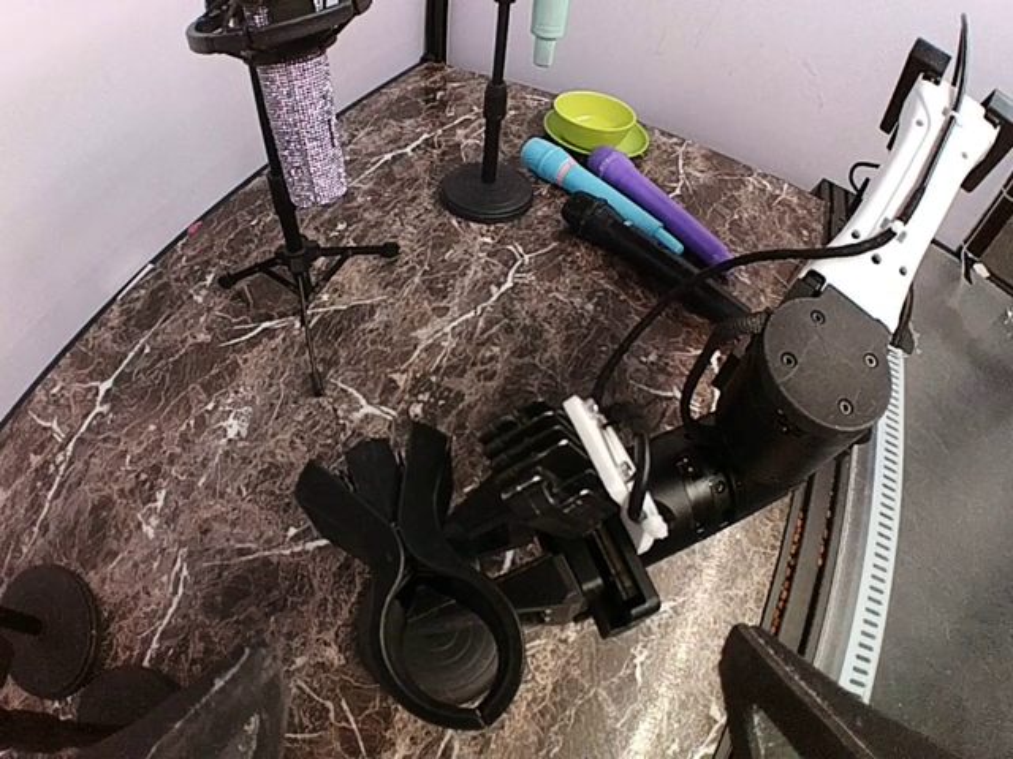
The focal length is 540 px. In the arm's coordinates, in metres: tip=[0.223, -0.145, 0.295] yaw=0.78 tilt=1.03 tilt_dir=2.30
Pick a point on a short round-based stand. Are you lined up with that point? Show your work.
Short round-based stand: pixel (48, 604)
Going straight down, the gripper lands at: (490, 685)
Gap right in the picture ≈ -0.340 m
Gap up in the picture ≈ 0.024 m
Picture right, in the arm's axes = (cos(yaw), sin(yaw)) = (cos(0.78), sin(0.78)) = (0.711, 0.703)
Picture up, in the arm's axes = (-sin(yaw), cos(yaw)) = (-0.703, 0.711)
Move = gap right × picture right + gap up × picture up = -0.340 × (0.711, 0.703) + 0.024 × (-0.703, 0.711) = (-0.259, -0.222) m
Target = tip + move = (0.223, -0.145) + (-0.259, -0.222) = (-0.036, -0.367) m
Distance to move = √((-0.259)² + (-0.222)²) = 0.341 m
Lined up (within 0.02 m)? 0.341 ≥ 0.02, so no
